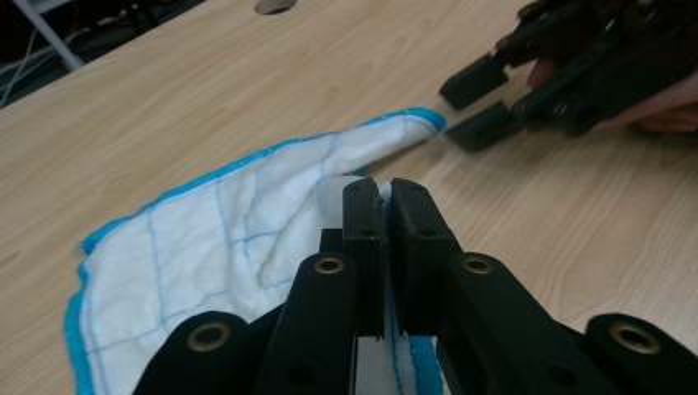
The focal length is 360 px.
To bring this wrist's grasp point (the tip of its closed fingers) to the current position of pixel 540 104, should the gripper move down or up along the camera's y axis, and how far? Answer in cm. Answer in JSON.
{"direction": "up", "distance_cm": 5.5}

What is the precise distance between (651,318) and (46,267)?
0.351 meters

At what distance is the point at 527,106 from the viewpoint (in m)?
0.182

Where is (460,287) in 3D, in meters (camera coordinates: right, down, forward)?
(0.021, 0.017, 0.066)

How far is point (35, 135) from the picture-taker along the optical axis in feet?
1.044

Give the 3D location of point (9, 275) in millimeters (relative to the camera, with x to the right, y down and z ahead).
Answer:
(-223, 51, 233)

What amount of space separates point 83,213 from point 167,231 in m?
0.081

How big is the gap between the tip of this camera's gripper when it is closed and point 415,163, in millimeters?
139

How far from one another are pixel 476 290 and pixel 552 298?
0.147 metres

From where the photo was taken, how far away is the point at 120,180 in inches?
10.69

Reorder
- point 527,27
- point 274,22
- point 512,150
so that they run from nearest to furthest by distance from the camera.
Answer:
point 527,27, point 512,150, point 274,22

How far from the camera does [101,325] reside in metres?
0.204

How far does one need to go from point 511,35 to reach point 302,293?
0.723 feet

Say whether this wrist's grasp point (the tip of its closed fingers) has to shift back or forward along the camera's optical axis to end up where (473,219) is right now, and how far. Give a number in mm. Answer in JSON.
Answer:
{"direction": "forward", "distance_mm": 100}

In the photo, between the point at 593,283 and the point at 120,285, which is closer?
the point at 593,283

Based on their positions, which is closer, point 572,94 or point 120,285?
point 572,94

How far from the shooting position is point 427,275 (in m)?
0.079

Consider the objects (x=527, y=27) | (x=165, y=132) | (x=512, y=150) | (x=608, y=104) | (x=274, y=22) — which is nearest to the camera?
(x=608, y=104)

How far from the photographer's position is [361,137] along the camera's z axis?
221 mm

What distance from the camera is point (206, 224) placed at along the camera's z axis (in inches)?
8.99

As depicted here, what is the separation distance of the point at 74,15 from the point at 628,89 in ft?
6.800

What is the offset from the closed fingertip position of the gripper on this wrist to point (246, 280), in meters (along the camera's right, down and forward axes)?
(-0.066, 0.038, 0.083)

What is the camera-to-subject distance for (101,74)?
364 mm

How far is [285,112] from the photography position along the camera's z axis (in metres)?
0.292

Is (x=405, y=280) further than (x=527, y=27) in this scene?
No

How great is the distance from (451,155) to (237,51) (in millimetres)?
242

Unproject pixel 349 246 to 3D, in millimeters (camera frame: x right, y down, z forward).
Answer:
(0, 11, 79)
